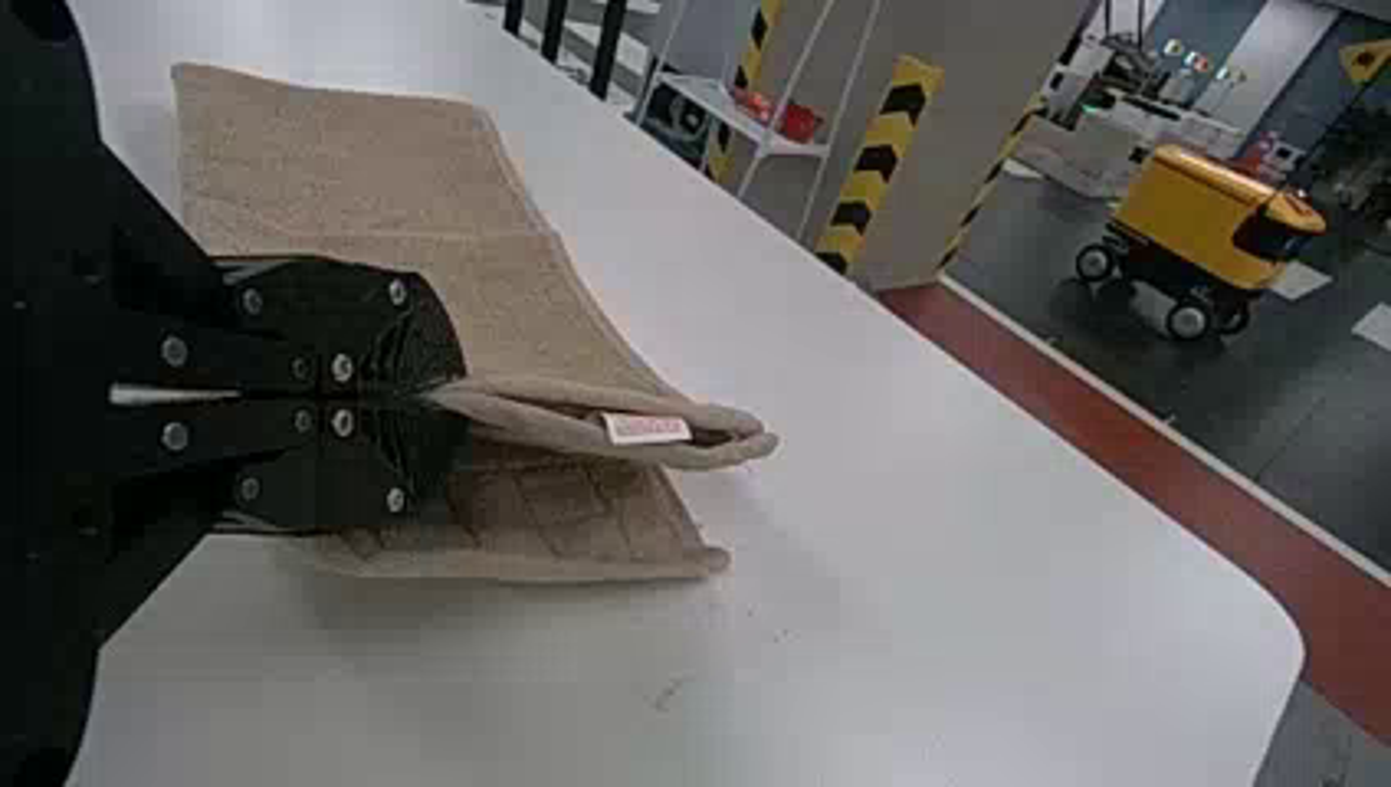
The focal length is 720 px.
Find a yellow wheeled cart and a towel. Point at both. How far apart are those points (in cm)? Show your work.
Yellow wheeled cart: pixel (1205, 224), depth ≈ 327.6 cm
Towel: pixel (395, 155), depth ≈ 44.0 cm
Offset across the image ≈ 258.8 cm
Depth offset = 327.6 − 44.0 = 283.6 cm
Distance = √(offset across the image² + depth offset²) = √(258.8² + 283.6²) = 383.9 cm
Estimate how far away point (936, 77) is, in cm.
208.9
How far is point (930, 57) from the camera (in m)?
2.072
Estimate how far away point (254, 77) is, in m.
0.456
